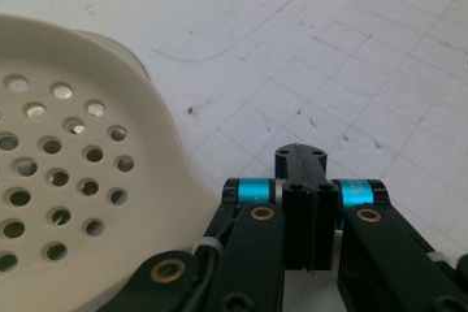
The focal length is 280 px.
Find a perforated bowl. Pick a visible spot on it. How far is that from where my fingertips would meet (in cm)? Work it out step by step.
Where the fingertips would meet: pixel (294, 174), depth ~ 11.4 cm
Perforated bowl: pixel (104, 202), depth ~ 9.2 cm
Forward = object depth - fingertip depth = 9.2 - 11.4 = -2.2 cm
Right of the fingertips ~ -6.4 cm
Down from the fingertips ~ 0.8 cm
Straight-line distance = sqrt(forward**2 + right**2 + down**2) = sqrt((-2.2)**2 + (-6.4)**2 + 0.8**2) = 6.8 cm
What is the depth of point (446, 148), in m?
0.122
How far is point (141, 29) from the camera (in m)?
0.169
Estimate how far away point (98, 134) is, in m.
0.096
